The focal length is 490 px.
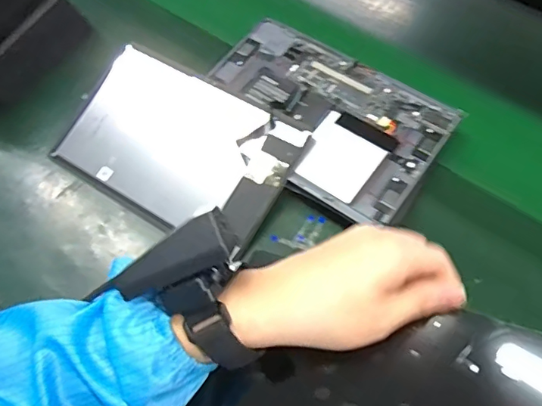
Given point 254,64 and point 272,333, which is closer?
point 272,333

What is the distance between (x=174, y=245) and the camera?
27.6 centimetres

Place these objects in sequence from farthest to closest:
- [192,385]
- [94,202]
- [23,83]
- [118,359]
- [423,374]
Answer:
[423,374] > [23,83] > [94,202] > [192,385] > [118,359]

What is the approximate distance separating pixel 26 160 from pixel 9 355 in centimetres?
31.3

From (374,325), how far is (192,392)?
0.405ft

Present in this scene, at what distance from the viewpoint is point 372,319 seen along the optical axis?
0.29m

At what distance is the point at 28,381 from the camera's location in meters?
0.29

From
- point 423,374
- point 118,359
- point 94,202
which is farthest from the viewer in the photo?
point 423,374

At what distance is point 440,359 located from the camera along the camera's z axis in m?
0.63

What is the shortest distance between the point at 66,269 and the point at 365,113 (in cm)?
34.3

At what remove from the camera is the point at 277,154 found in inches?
19.29

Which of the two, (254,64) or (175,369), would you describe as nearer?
(175,369)

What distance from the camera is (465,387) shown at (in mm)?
606

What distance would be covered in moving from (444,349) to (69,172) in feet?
1.66

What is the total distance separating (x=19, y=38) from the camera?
546 mm

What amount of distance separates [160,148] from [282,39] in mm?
191

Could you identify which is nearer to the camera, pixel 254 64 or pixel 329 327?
pixel 329 327

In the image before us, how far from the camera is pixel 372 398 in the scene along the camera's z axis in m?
0.65

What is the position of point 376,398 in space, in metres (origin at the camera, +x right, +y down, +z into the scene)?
(0.139, 0.257, 0.652)

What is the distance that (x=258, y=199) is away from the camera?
0.48 meters

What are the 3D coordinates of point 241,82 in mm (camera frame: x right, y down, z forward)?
(-33, -134, 545)

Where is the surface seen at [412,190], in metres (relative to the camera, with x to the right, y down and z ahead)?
(0.135, -0.012, 0.470)

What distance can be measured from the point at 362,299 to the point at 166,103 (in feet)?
1.09
